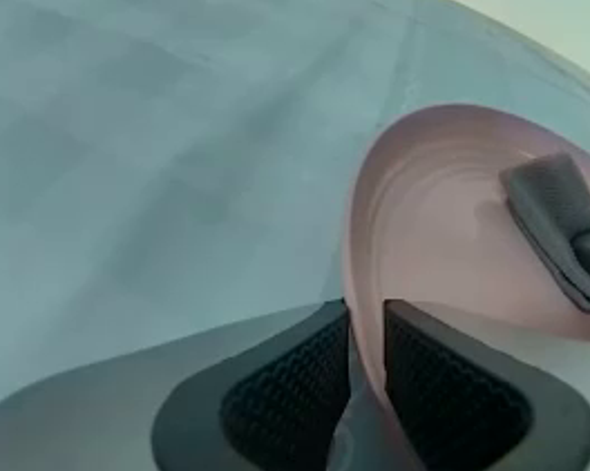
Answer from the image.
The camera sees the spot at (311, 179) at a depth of 0.174 m.
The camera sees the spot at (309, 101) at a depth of 0.211 m.
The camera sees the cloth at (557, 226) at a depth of 0.158 m.
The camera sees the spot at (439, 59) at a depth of 0.302 m.
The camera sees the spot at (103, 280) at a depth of 0.127 m.
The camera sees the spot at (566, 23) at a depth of 0.616 m.
